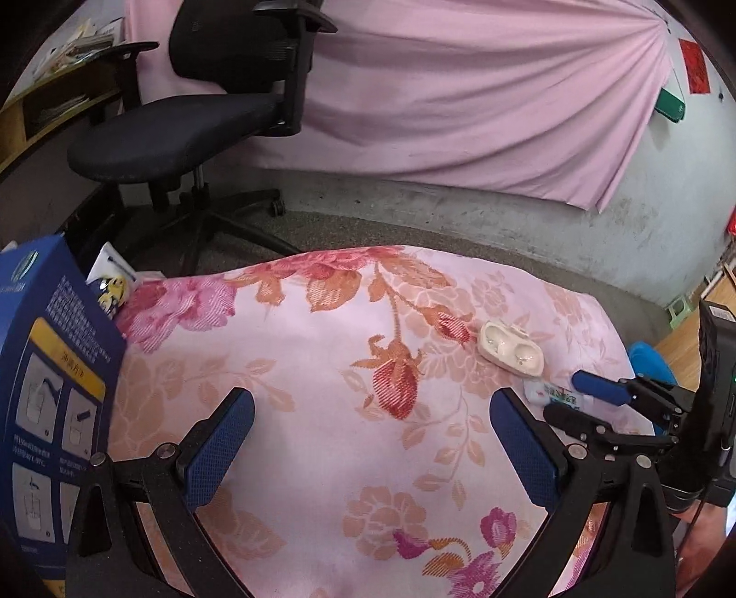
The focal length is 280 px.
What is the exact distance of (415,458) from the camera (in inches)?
4.58

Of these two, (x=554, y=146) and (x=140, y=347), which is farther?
(x=554, y=146)

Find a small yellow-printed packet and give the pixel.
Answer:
(113, 285)

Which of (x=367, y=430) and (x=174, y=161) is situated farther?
(x=174, y=161)

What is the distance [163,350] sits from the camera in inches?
4.59

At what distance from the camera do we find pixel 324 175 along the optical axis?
0.92 meters

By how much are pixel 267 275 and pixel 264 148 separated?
0.77 meters

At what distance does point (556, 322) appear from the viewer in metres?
0.21

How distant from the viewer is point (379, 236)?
1.03m

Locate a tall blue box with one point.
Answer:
(51,391)

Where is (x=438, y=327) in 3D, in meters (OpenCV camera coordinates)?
(0.044, 0.011, 0.178)

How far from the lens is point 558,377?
0.598 ft

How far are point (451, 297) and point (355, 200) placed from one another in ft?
2.99

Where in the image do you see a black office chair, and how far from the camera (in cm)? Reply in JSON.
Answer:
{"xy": [184, 134], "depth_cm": 26.9}

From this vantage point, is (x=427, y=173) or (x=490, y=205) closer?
(x=427, y=173)

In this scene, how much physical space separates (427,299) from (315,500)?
14.0 centimetres

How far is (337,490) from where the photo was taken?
0.318 ft

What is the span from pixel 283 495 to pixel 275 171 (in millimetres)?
1025

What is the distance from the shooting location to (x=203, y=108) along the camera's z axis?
0.35m

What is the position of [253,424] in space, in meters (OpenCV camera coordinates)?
(-0.049, 0.049, 0.106)
